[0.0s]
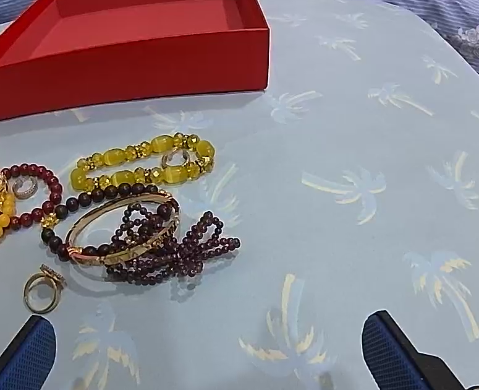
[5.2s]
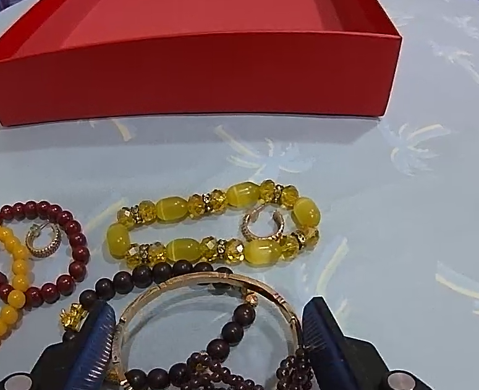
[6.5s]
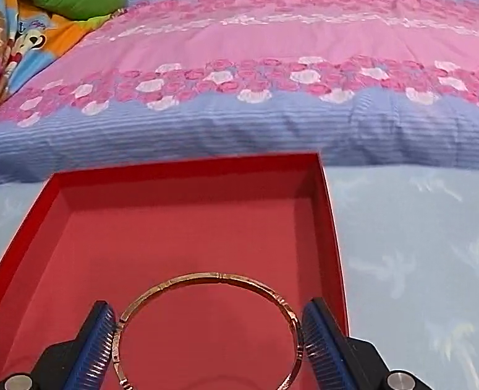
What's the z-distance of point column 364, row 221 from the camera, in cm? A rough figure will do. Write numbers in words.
thirty centimetres

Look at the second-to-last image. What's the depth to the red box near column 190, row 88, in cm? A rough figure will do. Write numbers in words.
nineteen centimetres

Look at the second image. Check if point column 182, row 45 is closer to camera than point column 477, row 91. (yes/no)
yes

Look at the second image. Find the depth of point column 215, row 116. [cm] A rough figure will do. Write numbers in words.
twenty-one centimetres

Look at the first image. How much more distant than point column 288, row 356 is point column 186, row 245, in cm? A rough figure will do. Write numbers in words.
three centimetres

